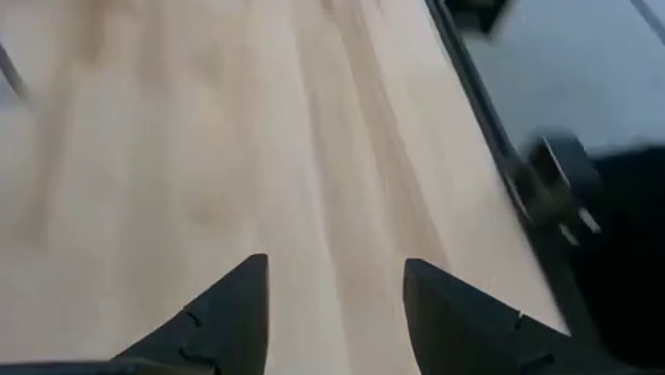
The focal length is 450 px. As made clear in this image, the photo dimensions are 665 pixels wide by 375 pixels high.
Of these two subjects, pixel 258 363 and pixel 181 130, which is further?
pixel 181 130

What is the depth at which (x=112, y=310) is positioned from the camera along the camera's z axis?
0.24m

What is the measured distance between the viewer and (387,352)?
25.7 cm

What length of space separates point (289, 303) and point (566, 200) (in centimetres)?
18.1

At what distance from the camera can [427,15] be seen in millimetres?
451

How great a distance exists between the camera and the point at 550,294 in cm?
29.4

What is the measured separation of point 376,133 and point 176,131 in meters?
0.15

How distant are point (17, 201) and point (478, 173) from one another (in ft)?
1.05

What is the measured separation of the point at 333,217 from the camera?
30.3cm

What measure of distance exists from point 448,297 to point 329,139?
0.26 meters

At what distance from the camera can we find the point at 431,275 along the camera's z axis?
9.6 cm

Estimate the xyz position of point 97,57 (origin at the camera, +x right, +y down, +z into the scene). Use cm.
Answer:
(-19.4, -10.7, 35.4)

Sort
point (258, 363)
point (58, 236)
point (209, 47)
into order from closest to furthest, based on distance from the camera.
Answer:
point (258, 363) → point (58, 236) → point (209, 47)

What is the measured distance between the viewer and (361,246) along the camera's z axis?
29.4cm

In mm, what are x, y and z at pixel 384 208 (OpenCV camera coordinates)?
(36, 15, 313)

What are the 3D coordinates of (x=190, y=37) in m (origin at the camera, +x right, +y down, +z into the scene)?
(-0.124, -0.130, 0.383)

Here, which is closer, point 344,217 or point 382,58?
point 344,217

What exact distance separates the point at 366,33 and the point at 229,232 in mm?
241

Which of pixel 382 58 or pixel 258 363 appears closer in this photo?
pixel 258 363

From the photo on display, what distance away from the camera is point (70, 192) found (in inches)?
11.11

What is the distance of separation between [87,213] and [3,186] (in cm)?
6.1

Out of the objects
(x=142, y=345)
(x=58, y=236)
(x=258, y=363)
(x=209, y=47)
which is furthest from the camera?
(x=209, y=47)

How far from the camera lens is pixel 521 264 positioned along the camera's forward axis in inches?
11.93
